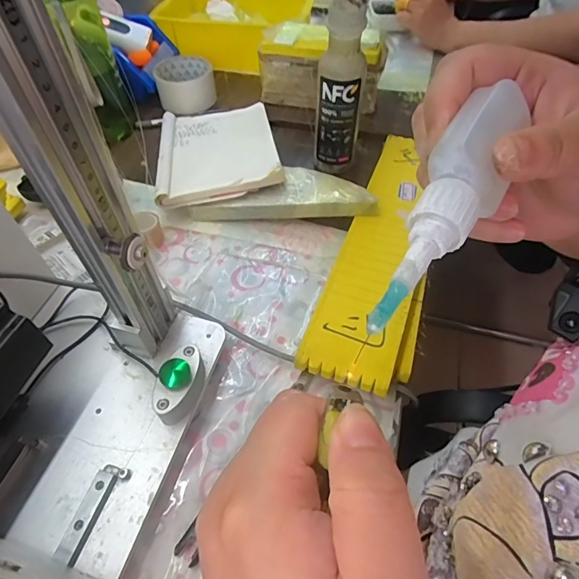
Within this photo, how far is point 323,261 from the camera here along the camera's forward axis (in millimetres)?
434

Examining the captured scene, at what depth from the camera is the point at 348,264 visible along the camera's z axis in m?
0.41

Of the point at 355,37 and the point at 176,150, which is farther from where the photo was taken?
the point at 176,150

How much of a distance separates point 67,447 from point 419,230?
29.9 cm

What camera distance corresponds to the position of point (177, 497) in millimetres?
303

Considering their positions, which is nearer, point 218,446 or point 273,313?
point 218,446

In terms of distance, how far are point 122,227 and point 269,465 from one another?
20.0 cm

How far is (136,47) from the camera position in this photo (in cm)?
56.8

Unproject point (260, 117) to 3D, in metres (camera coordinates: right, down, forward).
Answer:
(-0.038, -0.227, 0.544)

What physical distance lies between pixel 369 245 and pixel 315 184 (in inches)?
3.71

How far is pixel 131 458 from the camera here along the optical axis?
11.81 inches

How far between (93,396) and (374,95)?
49.6cm

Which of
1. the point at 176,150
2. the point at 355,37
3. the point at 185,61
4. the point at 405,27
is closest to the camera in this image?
the point at 355,37

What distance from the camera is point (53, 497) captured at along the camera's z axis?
0.940ft

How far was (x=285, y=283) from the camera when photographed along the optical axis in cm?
42.0

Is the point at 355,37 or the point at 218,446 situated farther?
the point at 355,37

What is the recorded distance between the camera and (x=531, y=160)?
0.14 metres

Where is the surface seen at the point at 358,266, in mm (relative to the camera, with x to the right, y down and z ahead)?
(68, -23, 405)

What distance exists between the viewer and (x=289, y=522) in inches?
4.37

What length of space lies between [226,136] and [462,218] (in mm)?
438

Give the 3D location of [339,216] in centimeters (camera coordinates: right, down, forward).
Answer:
(5.3, -7.7, 44.0)

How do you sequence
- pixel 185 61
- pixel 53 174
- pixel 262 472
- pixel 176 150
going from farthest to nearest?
pixel 185 61 → pixel 176 150 → pixel 53 174 → pixel 262 472
